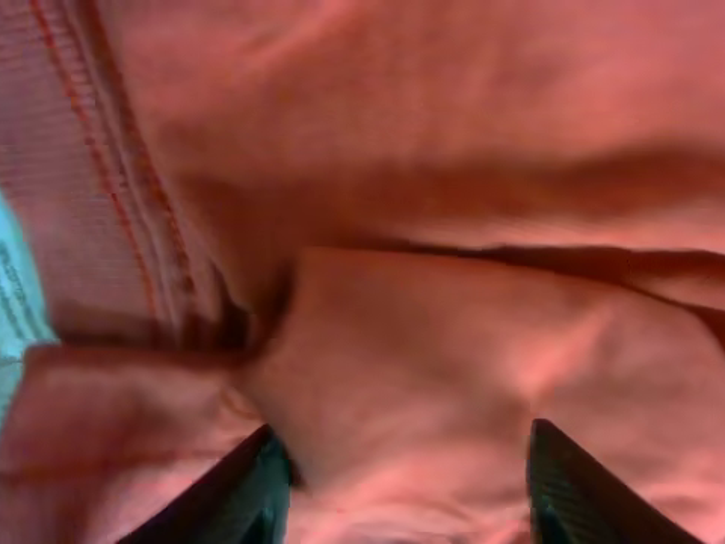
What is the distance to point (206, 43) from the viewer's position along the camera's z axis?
0.232ft

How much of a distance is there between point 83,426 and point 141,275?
2.8 centimetres

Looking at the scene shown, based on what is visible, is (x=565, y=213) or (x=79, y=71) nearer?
(x=79, y=71)

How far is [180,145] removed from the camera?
80 mm

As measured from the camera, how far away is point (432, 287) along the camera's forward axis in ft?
0.314

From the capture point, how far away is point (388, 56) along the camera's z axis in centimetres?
7.7

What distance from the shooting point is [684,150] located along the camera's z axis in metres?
0.094

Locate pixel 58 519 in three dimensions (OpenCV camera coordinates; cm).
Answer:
(-5.2, 4.3, 8.9)

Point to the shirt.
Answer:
(530,225)

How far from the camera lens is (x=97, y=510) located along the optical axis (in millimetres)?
92

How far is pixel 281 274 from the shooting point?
9.3 cm

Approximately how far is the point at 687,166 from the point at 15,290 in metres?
0.131

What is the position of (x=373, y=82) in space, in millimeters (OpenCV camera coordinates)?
(2, -31, 79)

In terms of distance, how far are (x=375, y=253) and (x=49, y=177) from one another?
54 millimetres

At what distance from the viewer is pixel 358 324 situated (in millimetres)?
94

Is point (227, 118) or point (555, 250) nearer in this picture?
point (227, 118)

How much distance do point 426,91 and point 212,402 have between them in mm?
70

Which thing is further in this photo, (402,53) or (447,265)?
(447,265)
